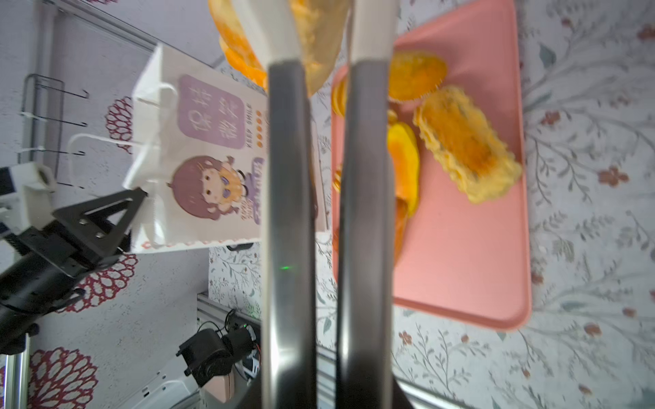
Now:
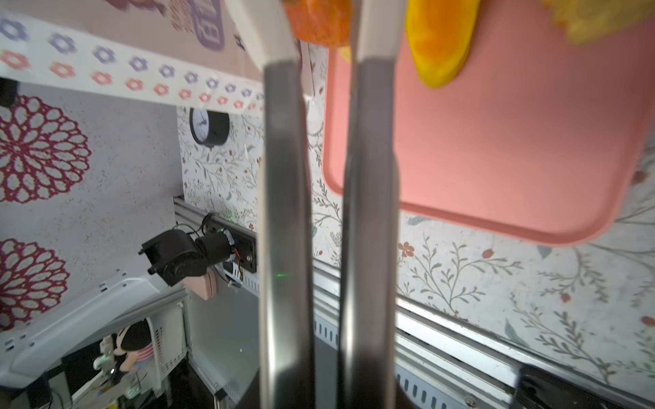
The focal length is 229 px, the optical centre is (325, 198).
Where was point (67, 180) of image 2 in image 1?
[115, 287]
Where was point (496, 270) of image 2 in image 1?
[474, 352]
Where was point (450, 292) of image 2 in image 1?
[445, 375]
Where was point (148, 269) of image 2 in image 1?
[184, 370]
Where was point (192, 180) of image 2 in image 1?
[218, 278]
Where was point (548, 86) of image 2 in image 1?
[471, 221]
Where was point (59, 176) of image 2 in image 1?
[110, 284]
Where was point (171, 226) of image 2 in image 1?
[194, 323]
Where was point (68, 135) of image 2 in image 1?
hidden
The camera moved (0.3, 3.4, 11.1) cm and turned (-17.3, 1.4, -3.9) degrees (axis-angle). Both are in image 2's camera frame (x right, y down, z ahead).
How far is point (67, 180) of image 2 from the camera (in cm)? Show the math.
In image 1: (115, 287)
Lens distortion: small
With the camera's turn undone = (115, 287) rotated by (17.3, -1.4, 3.9) degrees = (114, 201)
Shift in x = 114 − 67 = 47 px
Pixels from centre = 114 − 325 = -211 px
Depth = (focal length × move right − pixels from centre × move ahead) / shift = (229 × 0.3 − (-211) × 11.1) / 47 = (68.7 − (-2342.1)) / 47 = 2410.8 / 47 = 51.3 cm
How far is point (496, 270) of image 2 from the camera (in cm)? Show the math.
In image 1: (474, 352)
Lens distortion: small, but non-square pixels can throw off triangulation
Depth ≈ 22.1 cm
